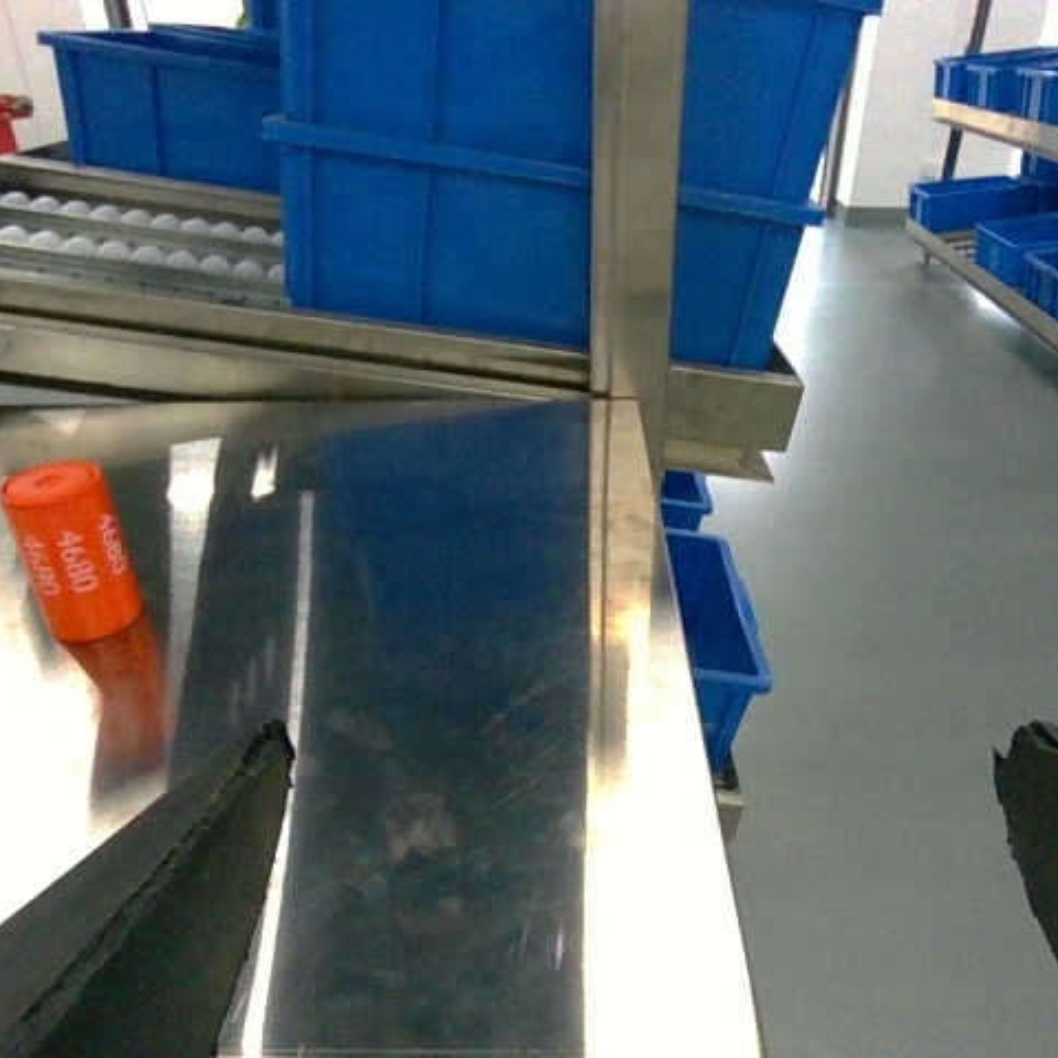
Measured end to end, the capacitor is approximately 9 centimetres.
As far as I can tell, the capacitor is 42 centimetres from the camera.
